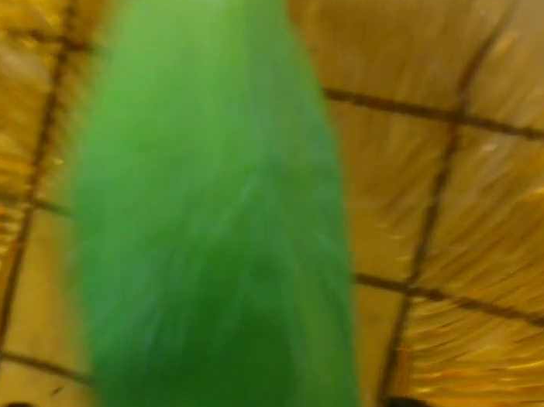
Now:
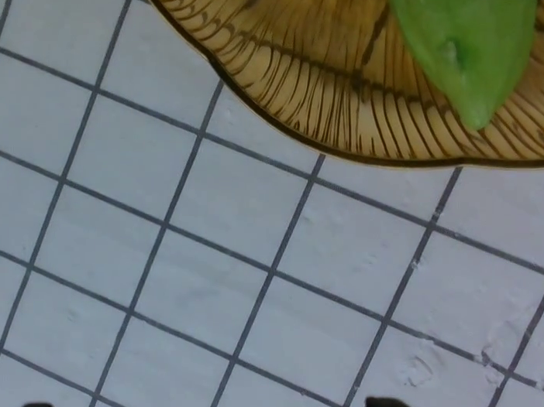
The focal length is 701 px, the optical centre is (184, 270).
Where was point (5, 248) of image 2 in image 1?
out of view
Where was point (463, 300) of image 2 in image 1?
out of view
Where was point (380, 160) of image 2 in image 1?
out of view
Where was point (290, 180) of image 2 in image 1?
out of view
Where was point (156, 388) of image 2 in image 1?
out of view
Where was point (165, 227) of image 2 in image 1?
out of view
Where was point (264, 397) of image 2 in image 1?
out of view
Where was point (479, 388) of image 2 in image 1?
out of view
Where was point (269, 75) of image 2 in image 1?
out of view
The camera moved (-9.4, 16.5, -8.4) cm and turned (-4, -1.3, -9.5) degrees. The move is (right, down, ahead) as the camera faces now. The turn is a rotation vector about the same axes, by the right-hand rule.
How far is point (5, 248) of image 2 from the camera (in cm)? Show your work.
Match in image 1: out of view, so can't triangulate
Estimated depth ≈ 30.8 cm
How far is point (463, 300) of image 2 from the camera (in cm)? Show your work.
Match in image 1: out of view, so can't triangulate
Estimated depth ≈ 27.3 cm
